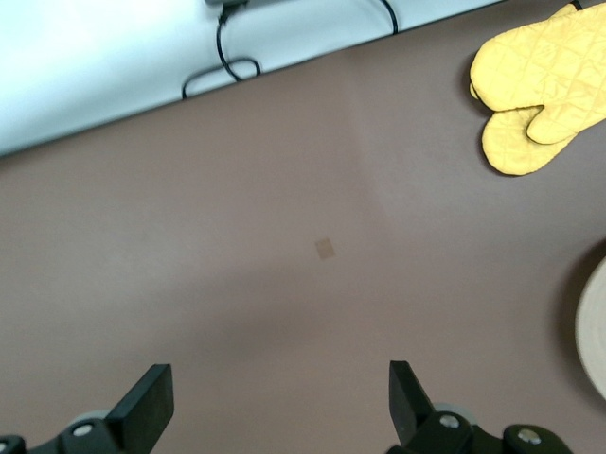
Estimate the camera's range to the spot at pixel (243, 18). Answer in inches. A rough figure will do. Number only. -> 20
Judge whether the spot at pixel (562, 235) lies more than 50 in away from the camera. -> Nope.
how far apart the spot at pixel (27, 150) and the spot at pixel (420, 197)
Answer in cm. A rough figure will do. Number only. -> 65
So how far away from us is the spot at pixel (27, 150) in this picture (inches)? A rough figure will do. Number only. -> 24
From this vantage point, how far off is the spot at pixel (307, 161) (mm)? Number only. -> 560
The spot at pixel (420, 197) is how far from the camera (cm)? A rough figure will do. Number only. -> 54
